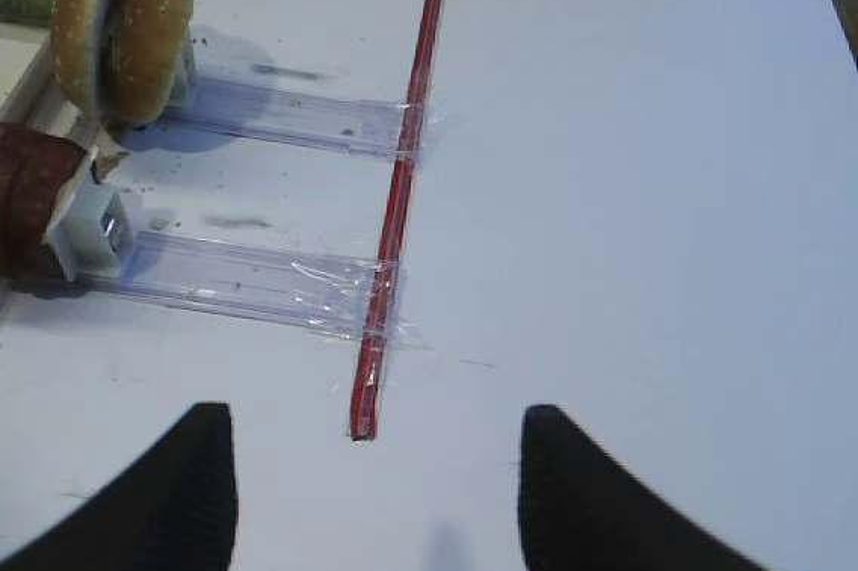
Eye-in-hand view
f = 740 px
Operator: Right or left: which way to slide the gripper toward the red strip seen at (x=398, y=206)?
Robot: right
Operator: Is the red strip seen at (x=398, y=206) still farther away than 100 millimetres along the line the tool tip is pointing? Return a boolean.
Robot: True
